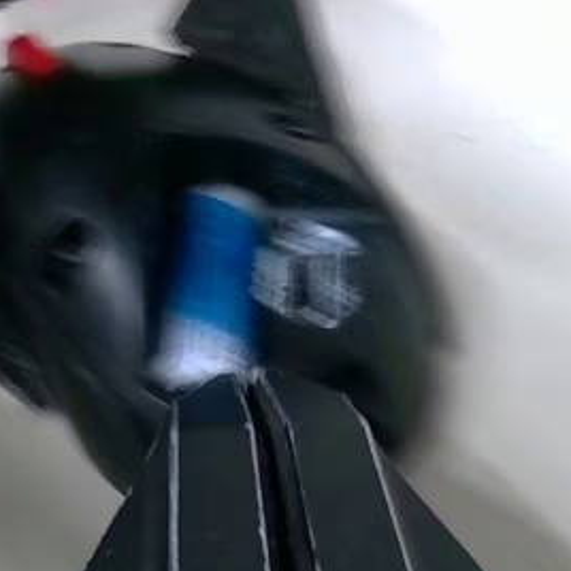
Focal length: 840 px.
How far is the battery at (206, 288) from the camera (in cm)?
12.0
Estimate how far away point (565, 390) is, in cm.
12.3
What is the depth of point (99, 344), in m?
0.115
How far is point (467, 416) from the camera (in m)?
0.123
